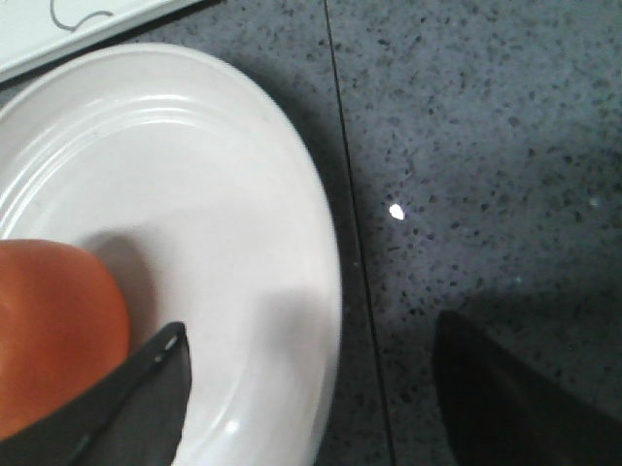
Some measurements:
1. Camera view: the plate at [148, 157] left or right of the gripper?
left
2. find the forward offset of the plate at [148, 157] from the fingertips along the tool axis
93 millimetres
